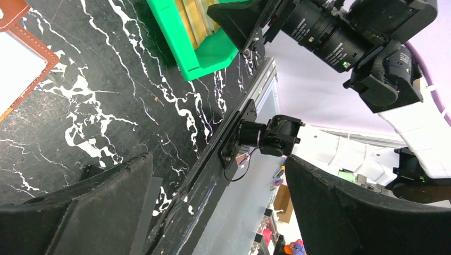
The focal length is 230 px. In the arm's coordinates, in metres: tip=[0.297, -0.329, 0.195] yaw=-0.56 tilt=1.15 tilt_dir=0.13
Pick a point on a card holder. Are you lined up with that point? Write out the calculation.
Card holder: pixel (28, 59)
Spot straight below the gripper: (68, 124)
Gap right in the image ~ -0.029 m
Gap up in the image ~ 0.063 m
Image right, in the arm's axes = (cos(yaw), sin(yaw)) = (cos(-0.56), sin(-0.56)) = (0.847, -0.531)
Image up, in the arm's axes = (-sin(yaw), cos(yaw)) = (0.531, 0.847)
Move = gap right * image right + gap up * image up = -0.029 * (0.847, -0.531) + 0.063 * (0.531, 0.847) = (0.009, 0.069) m
New position = tip + move = (0.297, -0.329) + (0.009, 0.069) = (0.306, -0.260) m
Length of the move = sqrt(0.009**2 + 0.069**2) = 0.070 m
Lined up (within 0.02 m)? 0.070 >= 0.02, so no
